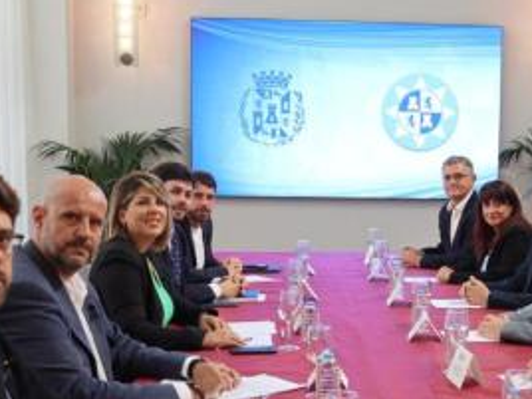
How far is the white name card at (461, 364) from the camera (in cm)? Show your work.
Opposite edges: (460, 343), (460, 389)
Physical size ≈ 13.5 cm
Apparent size = 389 − 343 = 46 px
Focal length ≈ 1020 px
Depth = focal length × physical size ÷ apparent size = 1020 × 13.5 ÷ 46 = 299.3 cm
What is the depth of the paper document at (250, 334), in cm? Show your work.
Opposite edges: (232, 330), (276, 329)
Physical size ≈ 16.7 cm
Apparent size = √((276 − 232)² + (330 − 329)²) = 44 px
Depth = focal length × physical size ÷ apparent size = 1020 × 16.7 ÷ 44 = 387.1 cm
